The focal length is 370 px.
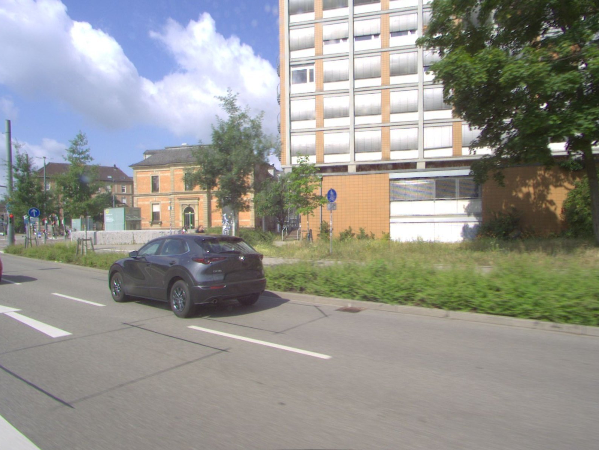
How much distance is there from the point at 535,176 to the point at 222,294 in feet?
74.0

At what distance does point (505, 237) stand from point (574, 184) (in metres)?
5.35

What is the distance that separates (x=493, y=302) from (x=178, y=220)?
5379 cm

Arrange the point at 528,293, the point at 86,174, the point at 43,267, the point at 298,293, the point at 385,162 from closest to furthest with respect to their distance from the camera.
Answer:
the point at 528,293, the point at 298,293, the point at 43,267, the point at 86,174, the point at 385,162

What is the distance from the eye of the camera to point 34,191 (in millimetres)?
27037

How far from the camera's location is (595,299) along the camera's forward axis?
5.54 meters

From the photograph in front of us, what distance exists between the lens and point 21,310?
295 inches

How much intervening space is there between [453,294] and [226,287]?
4.19m

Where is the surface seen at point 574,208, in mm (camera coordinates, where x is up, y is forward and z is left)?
(905, 20295, -15630)

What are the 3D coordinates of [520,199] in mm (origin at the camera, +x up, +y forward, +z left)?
(1538, 22315, -13733)

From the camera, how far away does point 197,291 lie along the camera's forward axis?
6.49m

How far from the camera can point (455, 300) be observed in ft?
21.9

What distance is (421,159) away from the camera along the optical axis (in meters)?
35.8

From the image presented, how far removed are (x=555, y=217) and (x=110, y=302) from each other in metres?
23.9

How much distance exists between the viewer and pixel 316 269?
9.61 m

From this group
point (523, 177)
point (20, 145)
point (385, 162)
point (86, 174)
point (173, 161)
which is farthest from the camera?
point (173, 161)

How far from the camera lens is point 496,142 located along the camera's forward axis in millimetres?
13007

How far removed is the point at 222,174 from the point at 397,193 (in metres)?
19.9

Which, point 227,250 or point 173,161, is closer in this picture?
point 227,250

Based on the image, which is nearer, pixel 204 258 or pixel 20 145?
pixel 204 258

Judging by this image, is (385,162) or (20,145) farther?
(385,162)

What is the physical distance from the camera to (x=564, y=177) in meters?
21.6

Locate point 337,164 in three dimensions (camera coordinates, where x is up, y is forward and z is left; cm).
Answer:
(596, 3790, -396)
